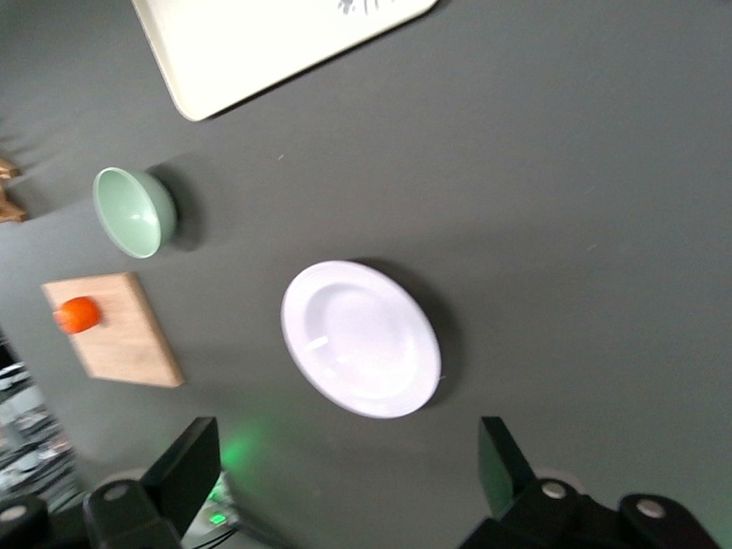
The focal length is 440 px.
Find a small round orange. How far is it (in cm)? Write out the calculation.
Location: (80, 313)
Edges: (71, 300), (84, 330)
Size in the image = sqrt((84 - 71)^2 + (330 - 300)^2) = 33 px
Actual size: about 6.4 cm
Distance = focal length * actual size / size in the image = 440 * 6.4 / 33 = 85.3 cm
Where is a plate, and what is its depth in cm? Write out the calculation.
Location: (361, 342)
Edges: (297, 276), (424, 403)
Size in the image = sqrt((424 - 297)^2 + (403 - 276)^2) = 180 px
Actual size: about 21.8 cm
Distance = focal length * actual size / size in the image = 440 * 21.8 / 180 = 53.3 cm
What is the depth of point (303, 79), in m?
0.472
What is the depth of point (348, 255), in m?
0.542
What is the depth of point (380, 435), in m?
0.647
